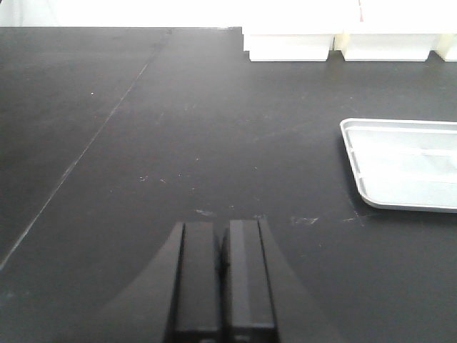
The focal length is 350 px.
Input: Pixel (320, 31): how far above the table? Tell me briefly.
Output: It's 6.0 cm up.
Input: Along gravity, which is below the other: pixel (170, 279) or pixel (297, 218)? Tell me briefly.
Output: Pixel (297, 218) is lower.
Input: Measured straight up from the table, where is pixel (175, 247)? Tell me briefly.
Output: It's 15.1 cm up.
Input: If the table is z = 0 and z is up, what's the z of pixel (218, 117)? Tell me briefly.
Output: Its height is 0.0 cm.
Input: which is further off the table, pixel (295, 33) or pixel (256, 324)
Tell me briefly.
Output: Pixel (256, 324) is higher.
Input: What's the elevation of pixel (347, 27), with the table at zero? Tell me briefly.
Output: It's 6.4 cm up.
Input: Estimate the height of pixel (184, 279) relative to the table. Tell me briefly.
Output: Its height is 15.3 cm.
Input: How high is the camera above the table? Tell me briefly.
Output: The camera is at 22.7 cm.
